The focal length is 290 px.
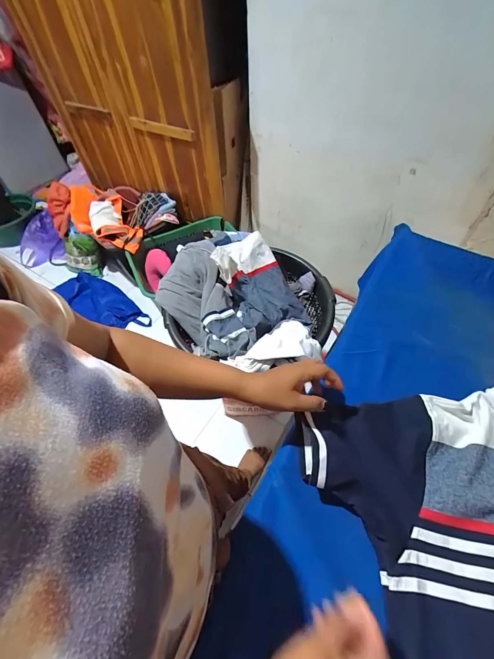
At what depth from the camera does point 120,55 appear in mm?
1529

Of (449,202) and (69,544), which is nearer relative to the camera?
(69,544)

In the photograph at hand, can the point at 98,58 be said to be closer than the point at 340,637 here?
No

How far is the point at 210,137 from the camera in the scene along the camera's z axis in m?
1.47

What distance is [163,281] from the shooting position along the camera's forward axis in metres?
0.88

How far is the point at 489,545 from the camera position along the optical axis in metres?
0.37

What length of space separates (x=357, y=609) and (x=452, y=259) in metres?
0.67

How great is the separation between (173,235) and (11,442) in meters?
1.64

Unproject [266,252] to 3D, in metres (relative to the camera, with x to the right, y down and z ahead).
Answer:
(0.062, -0.246, 0.943)

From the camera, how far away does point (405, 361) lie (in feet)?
1.67

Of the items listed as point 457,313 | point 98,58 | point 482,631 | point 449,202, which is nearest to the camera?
point 482,631

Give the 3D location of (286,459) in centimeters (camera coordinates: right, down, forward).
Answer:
(5.7, 19.0, 42.9)

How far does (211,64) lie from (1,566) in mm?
2037

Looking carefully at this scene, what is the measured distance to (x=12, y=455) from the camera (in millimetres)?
147

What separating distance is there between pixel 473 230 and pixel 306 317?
0.80m

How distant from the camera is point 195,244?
3.148 feet

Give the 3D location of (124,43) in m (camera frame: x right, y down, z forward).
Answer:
(-0.610, -1.428, 1.471)

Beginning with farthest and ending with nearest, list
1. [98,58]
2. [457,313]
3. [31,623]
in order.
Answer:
[98,58]
[457,313]
[31,623]

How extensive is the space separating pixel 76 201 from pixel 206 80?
0.97 meters

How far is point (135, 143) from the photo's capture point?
181.3 centimetres

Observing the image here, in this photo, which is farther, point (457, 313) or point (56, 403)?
point (457, 313)

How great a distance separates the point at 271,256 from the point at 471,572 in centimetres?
82.6

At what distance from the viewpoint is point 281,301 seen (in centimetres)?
89.6
